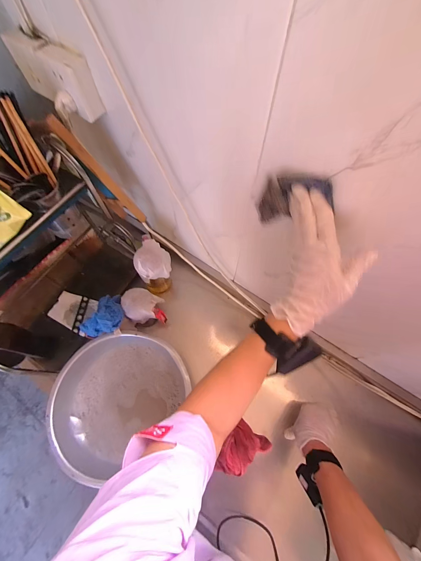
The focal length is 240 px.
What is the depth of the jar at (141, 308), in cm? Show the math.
Opposite edges: (120, 301), (164, 301)
True size ≈ 12.7 cm
Apparent size = 164 - 120 = 44 px
Depth = focal length × true size / apparent size = 240 × 12.7 / 44 = 69.3 cm
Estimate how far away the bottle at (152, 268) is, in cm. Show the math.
Opposite edges: (141, 243), (170, 288)
True size ≈ 15.7 cm
Apparent size = √((170 - 141)² + (288 - 243)²) = 54 px
Depth = focal length × true size / apparent size = 240 × 15.7 / 54 = 69.8 cm
